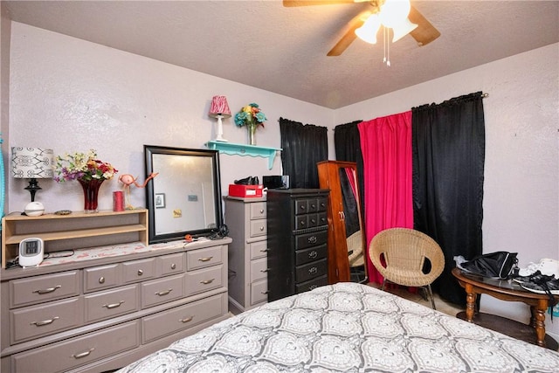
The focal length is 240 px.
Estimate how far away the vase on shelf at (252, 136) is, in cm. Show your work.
Edge pixels: (252, 124), (251, 145)
Actual size ≈ 24.3 cm
Size in pixels = √((252 - 251)² + (145 - 124)²) = 21 px
Depth = focal length · actual size / size in pixels = 240 · 24.3 / 21 = 277.7 cm
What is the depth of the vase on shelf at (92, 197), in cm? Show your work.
Edge pixels: (92, 179), (92, 211)
Actual size ≈ 25.5 cm
Size in pixels = 211 - 179 = 32 px
Depth = focal length · actual size / size in pixels = 240 · 25.5 / 32 = 191.2 cm
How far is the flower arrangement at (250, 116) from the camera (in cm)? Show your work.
Edge pixels: (234, 118), (266, 118)
Actual size ≈ 37.7 cm
Size in pixels = 266 - 234 = 32 px
Depth = focal length · actual size / size in pixels = 240 · 37.7 / 32 = 282.8 cm
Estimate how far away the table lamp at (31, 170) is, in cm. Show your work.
Edge pixels: (31, 147), (31, 202)
Actual size ≈ 36.9 cm
Size in pixels = 202 - 147 = 55 px
Depth = focal length · actual size / size in pixels = 240 · 36.9 / 55 = 161.0 cm
